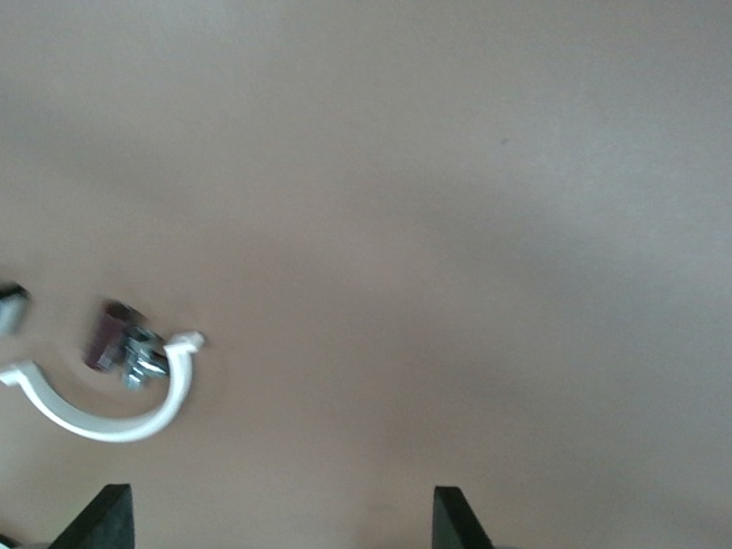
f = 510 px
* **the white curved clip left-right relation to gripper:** Left
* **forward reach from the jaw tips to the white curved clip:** 0.32 m
